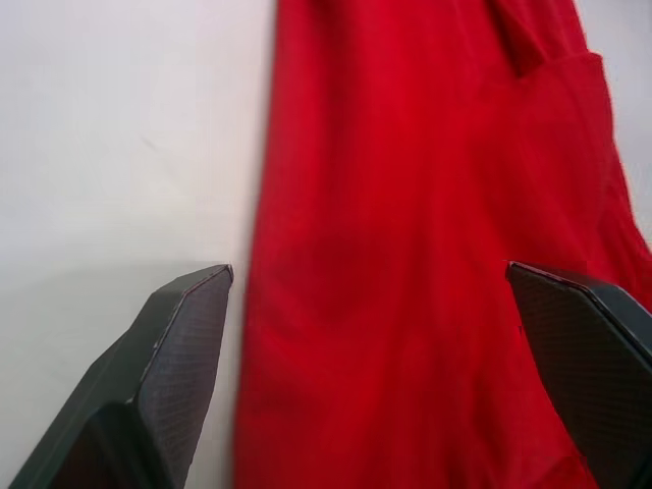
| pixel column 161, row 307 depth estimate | 6.9 centimeters |
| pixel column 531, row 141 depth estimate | 16.3 centimeters |
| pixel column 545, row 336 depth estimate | 8.3 centimeters |
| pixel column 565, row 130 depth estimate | 16.5 centimeters |
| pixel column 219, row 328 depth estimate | 9.4 centimeters |
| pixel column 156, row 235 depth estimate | 10.3 centimeters |
